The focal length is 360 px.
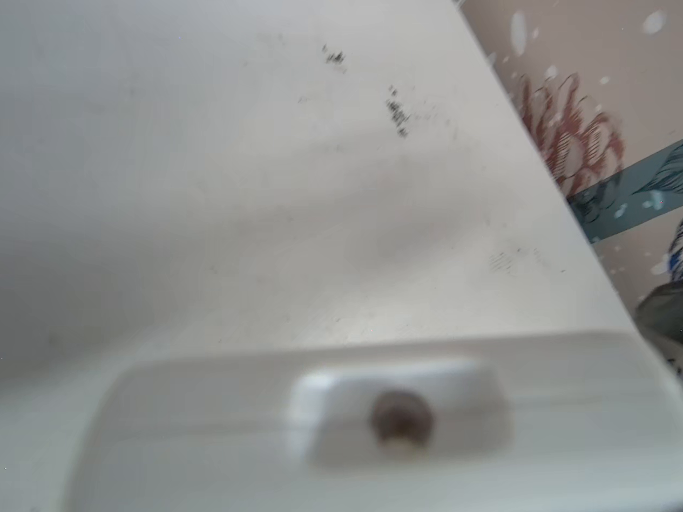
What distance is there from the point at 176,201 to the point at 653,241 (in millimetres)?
661

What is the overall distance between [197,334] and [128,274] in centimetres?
5.4

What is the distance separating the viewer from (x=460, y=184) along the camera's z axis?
44.0cm

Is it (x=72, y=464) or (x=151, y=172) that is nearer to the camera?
(x=72, y=464)

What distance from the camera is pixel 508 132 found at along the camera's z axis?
54.5 centimetres

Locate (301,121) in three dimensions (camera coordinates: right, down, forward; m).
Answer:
(-0.037, -0.121, 0.351)

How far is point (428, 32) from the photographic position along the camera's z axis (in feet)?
1.736

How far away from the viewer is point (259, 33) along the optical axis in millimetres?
363

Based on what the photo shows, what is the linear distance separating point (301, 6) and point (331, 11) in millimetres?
43

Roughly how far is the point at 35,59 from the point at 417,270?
325mm

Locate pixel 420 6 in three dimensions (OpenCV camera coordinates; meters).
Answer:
(0.124, -0.362, 0.543)

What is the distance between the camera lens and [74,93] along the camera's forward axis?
0.263m

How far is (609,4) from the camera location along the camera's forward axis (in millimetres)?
485

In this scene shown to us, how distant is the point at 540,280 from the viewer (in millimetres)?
453

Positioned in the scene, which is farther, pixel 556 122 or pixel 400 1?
pixel 556 122

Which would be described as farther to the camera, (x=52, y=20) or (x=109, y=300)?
(x=52, y=20)

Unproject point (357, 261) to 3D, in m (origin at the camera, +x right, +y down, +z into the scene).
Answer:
(0.016, 0.004, 0.327)

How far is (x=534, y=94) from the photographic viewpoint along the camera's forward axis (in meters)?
0.605

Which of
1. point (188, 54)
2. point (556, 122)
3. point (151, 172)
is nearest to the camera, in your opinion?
point (151, 172)

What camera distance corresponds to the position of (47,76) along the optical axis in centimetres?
25.9

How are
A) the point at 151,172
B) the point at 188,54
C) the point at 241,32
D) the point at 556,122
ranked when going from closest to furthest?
the point at 151,172 < the point at 188,54 < the point at 241,32 < the point at 556,122

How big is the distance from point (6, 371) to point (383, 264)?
0.835 feet

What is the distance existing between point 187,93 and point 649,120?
607mm
